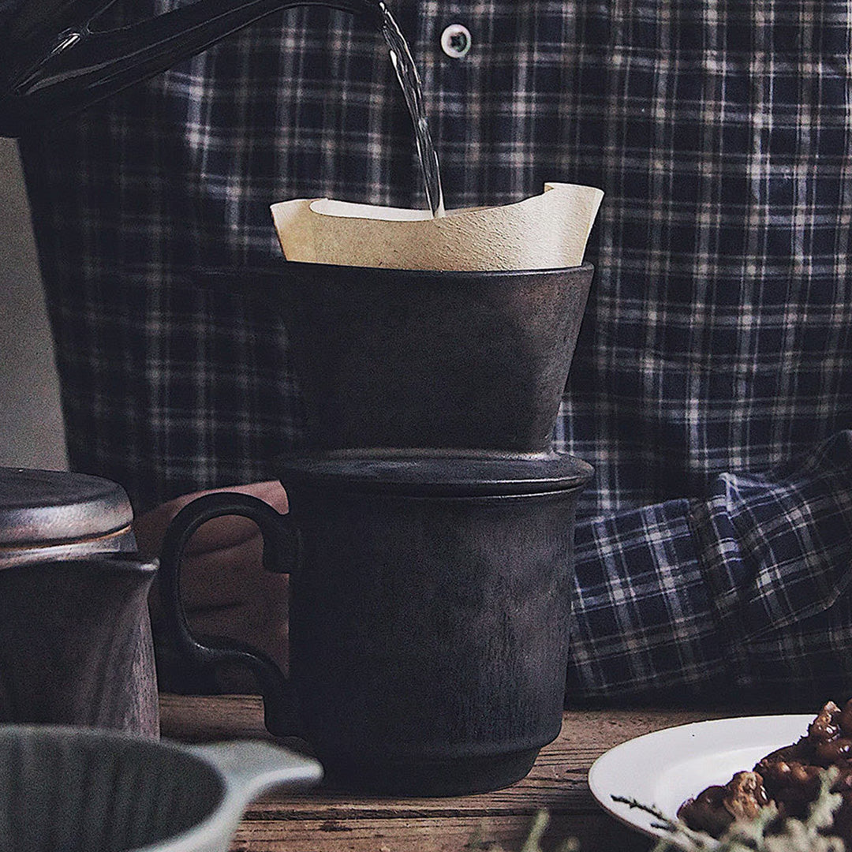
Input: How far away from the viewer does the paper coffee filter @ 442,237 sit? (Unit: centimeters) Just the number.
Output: 57.7
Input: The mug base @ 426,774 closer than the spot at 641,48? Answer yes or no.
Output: yes
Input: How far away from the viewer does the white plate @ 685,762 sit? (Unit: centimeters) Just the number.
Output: 57.9
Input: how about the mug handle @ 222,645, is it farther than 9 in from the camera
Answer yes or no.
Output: yes
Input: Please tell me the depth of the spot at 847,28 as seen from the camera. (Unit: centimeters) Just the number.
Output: 75.0
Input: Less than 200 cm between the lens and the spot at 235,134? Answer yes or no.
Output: yes
